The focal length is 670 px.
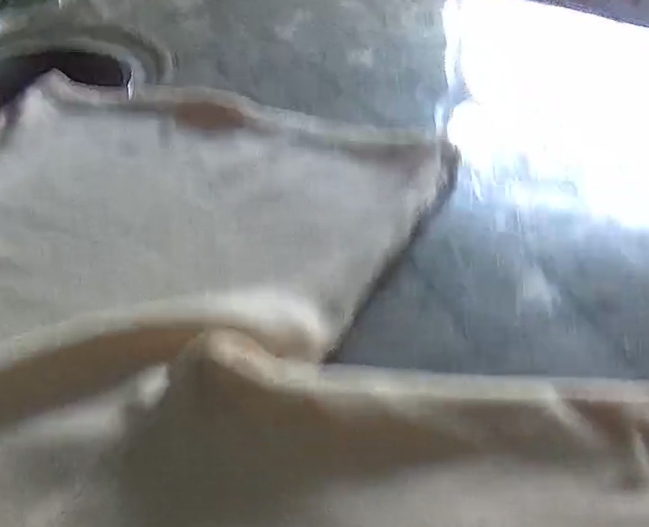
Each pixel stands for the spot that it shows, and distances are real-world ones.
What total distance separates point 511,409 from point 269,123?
0.710 ft

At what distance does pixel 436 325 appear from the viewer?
0.853ft

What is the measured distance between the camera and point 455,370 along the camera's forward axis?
0.24 m

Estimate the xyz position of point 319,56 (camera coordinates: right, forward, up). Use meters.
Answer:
(-0.002, 0.467, 0.149)

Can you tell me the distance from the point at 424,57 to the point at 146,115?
0.670 ft

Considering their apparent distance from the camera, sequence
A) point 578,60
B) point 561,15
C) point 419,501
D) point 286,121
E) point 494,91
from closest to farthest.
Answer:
1. point 419,501
2. point 286,121
3. point 494,91
4. point 578,60
5. point 561,15

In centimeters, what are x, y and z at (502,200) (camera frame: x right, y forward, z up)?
(8.8, 33.0, 3.4)

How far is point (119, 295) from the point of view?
0.867 feet

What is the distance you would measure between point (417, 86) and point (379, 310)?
219 millimetres

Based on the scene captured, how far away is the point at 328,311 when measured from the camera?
26.1cm

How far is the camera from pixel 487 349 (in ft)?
0.82

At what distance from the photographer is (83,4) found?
60.4 cm

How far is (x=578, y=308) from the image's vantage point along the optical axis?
0.890ft

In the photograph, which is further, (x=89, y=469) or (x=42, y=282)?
(x=42, y=282)

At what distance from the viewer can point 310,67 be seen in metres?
0.45

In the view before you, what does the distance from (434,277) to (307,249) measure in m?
0.06

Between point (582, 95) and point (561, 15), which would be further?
point (561, 15)

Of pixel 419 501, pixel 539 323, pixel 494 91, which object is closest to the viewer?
pixel 419 501

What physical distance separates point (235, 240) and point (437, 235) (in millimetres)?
90

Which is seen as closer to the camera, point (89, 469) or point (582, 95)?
point (89, 469)

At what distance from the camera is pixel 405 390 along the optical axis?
224 mm

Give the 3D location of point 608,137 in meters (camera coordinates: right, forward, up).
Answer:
(0.177, 0.396, 0.087)
